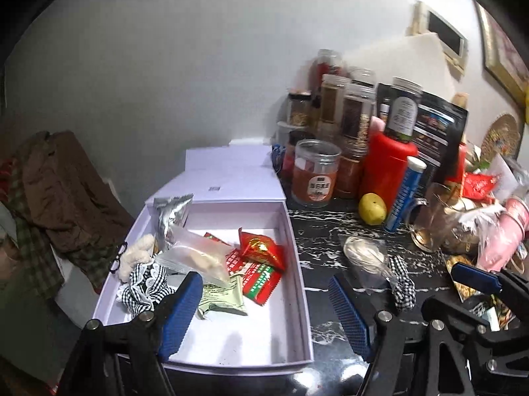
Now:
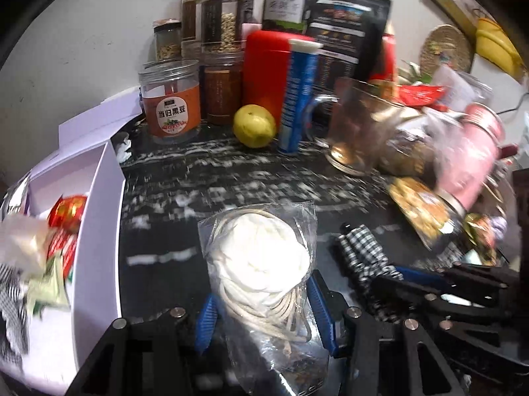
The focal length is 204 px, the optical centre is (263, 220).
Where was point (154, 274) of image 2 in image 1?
[319, 298]
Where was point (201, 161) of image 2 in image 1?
[338, 228]
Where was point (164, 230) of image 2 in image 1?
[322, 272]
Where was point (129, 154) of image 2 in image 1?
hidden
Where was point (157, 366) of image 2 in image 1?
on the gripper
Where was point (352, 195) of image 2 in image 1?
[424, 265]
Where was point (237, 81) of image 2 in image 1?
[361, 168]
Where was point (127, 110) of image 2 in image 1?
[260, 160]
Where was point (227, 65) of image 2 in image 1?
[358, 157]
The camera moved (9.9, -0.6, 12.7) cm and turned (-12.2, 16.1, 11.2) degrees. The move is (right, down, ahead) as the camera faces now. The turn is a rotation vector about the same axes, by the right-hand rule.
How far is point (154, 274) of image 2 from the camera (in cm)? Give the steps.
Match in image 1: (319, 298)
Lens distortion: too large to triangulate
Estimated depth ~ 14.0 cm
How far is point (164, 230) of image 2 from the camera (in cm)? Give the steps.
Match in image 1: (322, 272)
Lens distortion: too large to triangulate
Estimated depth ~ 16.6 cm
